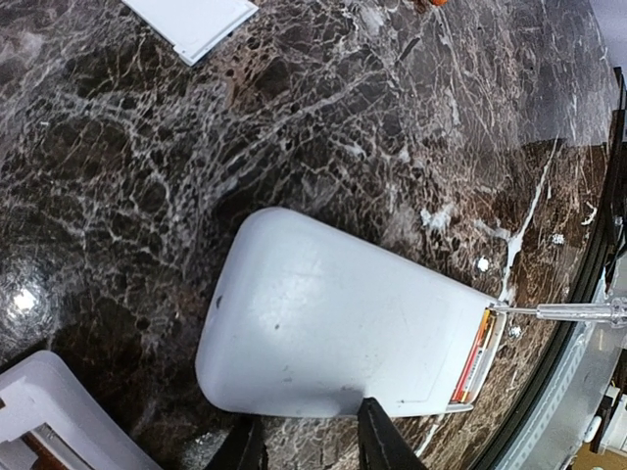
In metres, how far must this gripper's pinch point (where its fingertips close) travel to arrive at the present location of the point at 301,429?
0.020

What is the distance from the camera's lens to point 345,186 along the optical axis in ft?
0.339

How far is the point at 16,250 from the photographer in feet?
0.205

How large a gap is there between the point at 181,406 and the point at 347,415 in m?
0.050

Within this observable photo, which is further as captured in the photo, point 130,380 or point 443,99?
point 443,99

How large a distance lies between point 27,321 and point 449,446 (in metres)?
0.204

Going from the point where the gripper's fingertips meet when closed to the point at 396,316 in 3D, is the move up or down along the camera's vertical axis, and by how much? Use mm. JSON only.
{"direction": "up", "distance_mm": 30}

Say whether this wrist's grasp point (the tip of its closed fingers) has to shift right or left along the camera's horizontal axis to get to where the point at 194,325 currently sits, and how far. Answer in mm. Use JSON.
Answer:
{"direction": "left", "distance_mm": 33}

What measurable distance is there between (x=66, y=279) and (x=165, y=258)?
0.090 feet

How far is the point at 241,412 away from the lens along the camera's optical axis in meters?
0.077

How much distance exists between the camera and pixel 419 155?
11.6cm

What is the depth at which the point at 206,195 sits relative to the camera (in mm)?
85

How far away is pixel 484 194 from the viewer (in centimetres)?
13.8

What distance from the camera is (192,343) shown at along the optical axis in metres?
0.087

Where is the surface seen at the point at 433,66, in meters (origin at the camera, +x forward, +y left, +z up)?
(0.117, -0.052, 0.068)

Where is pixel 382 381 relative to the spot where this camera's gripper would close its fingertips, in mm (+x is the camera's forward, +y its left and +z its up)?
(4, -22, 9)

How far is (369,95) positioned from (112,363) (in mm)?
113

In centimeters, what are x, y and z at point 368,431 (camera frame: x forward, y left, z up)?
(7.9, -1.7, -5.2)

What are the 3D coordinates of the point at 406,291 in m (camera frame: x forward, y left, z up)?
(0.097, -0.030, -0.017)

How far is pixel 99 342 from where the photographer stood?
2.94 inches

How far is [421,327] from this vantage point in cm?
10.3

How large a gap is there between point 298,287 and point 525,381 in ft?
0.712

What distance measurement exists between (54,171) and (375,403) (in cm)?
10.6

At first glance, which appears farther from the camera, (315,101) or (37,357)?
(315,101)

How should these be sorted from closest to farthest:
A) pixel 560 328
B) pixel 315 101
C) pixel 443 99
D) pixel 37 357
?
pixel 37 357 < pixel 315 101 < pixel 443 99 < pixel 560 328

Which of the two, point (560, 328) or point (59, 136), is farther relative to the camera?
point (560, 328)

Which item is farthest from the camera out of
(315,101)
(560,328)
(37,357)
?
(560,328)
